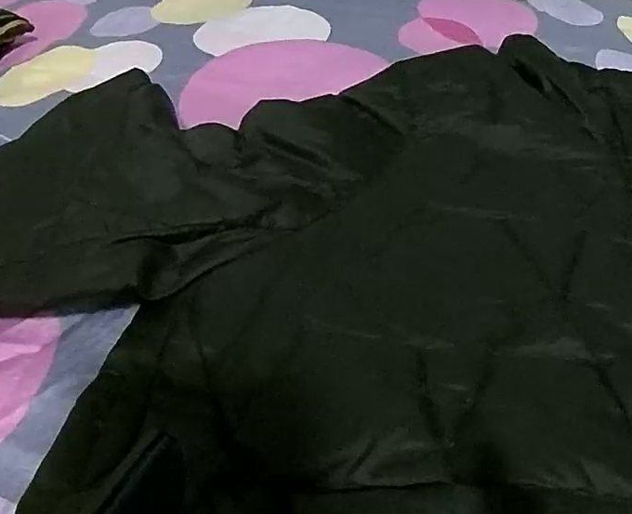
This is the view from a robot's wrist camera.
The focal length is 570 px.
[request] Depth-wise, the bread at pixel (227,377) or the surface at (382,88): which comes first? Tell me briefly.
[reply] I can't see the bread here.
[request] Which is nearer to the camera, would you say: the surface at (50,101) or the black quilted jacket at pixel (478,266)? Use a full sentence.
[reply] Measured from the camera, the closer of the surface at (50,101) and the black quilted jacket at pixel (478,266) is the black quilted jacket at pixel (478,266).
